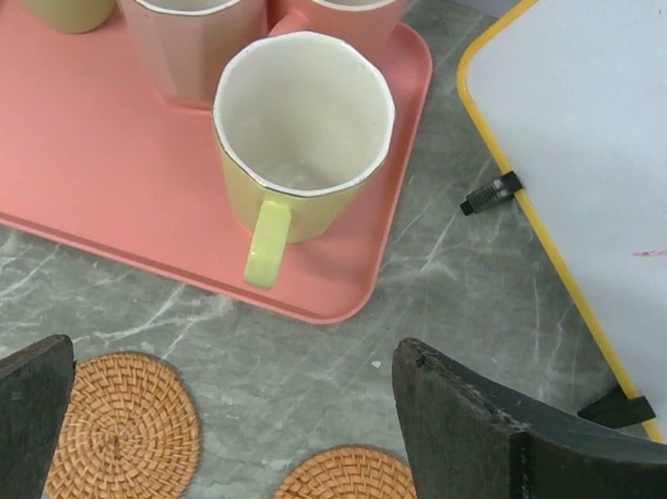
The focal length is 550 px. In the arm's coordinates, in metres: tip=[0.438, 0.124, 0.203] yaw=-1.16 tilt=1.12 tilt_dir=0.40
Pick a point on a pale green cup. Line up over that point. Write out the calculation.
Pale green cup: pixel (302, 119)
Where the gripper would land: (237, 388)
Error right in the picture ≈ 0.036 m
Error up in the picture ≈ 0.147 m
Picture right, in the arm's axes = (cos(yaw), sin(yaw)) = (cos(-1.16), sin(-1.16)) = (0.399, -0.917)
Picture up, in the arm's axes = (-sin(yaw), cos(yaw)) = (0.917, 0.399)
Move = error right * picture right + error up * picture up = 0.036 * (0.399, -0.917) + 0.147 * (0.917, 0.399) = (0.149, 0.026) m
New position = tip + move = (0.438, 0.124) + (0.149, 0.026) = (0.587, 0.150) m
Distance to move = sqrt(0.149^2 + 0.026^2) = 0.151 m
Lined up before moving (within 0.02 m)? 0.151 >= 0.02, so no
